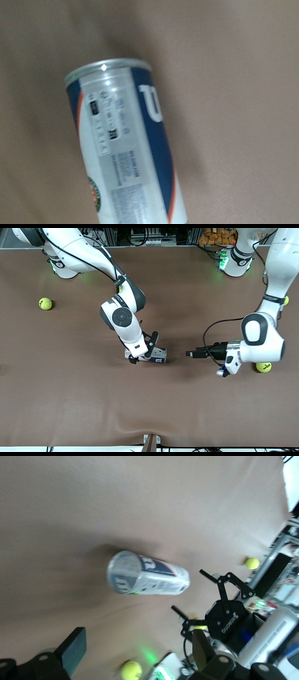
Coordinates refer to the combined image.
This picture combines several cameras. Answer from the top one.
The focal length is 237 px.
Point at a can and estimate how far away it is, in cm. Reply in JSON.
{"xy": [135, 198], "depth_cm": 16.5}
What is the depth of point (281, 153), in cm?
24.7
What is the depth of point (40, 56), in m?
0.244
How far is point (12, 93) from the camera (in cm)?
24.4
